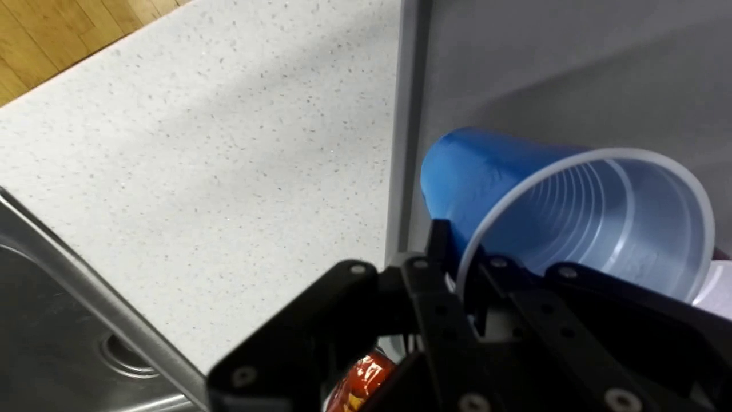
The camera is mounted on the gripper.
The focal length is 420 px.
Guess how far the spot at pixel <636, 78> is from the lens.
Roughly 294 millimeters.
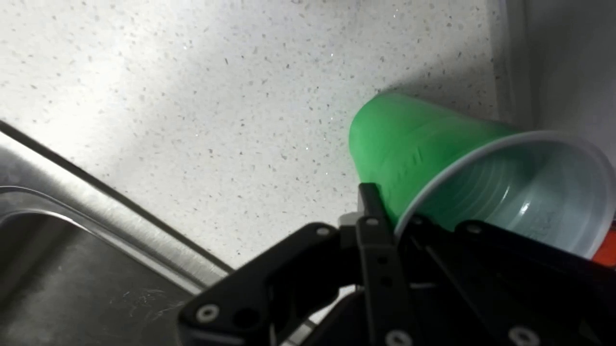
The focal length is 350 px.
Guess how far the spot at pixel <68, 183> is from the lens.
Roughly 261 millimeters.
